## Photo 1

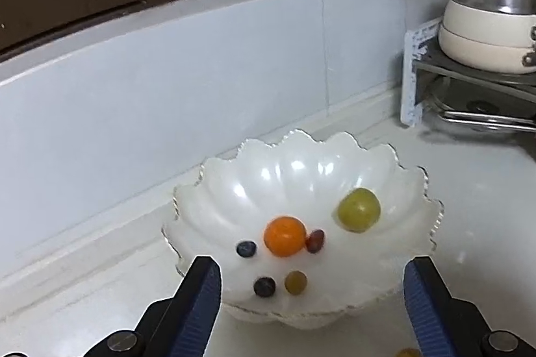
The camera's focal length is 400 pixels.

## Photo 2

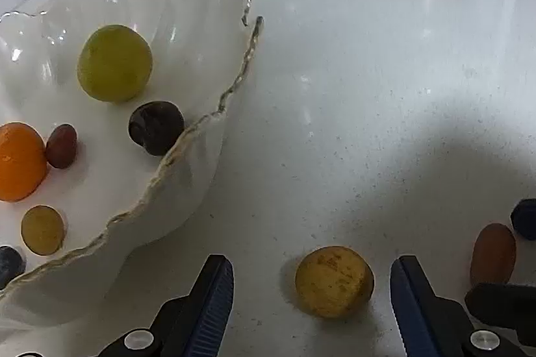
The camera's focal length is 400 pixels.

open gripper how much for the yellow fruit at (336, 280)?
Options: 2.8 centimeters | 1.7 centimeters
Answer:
2.8 centimeters
